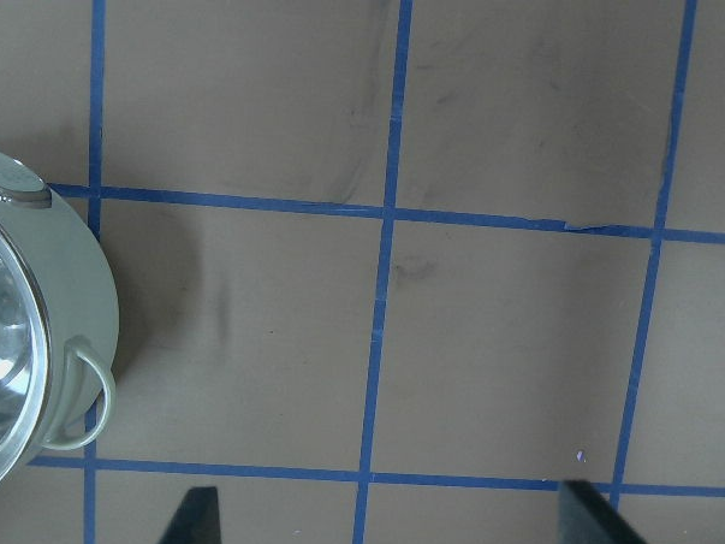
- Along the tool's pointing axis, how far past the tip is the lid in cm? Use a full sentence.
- For the fingertips to be even with the lid, the arm must advance 27.5 cm.
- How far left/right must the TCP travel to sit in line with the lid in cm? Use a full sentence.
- The left/right gap between the gripper fingers and the lid measures 28.0 cm to the left.
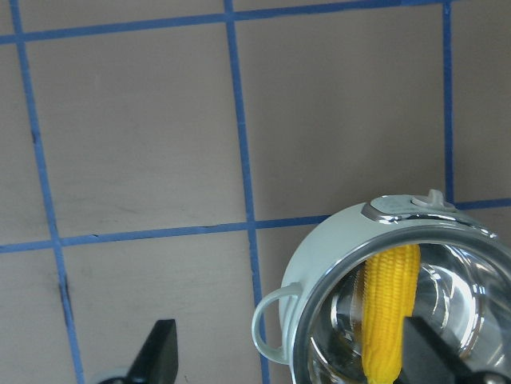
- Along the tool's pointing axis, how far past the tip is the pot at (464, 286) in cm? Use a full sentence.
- For the fingertips to be even with the pot, the arm must advance 22.5 cm.
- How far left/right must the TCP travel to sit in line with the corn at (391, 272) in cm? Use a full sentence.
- The left/right gap between the gripper fingers and the corn measures 11.7 cm to the right.
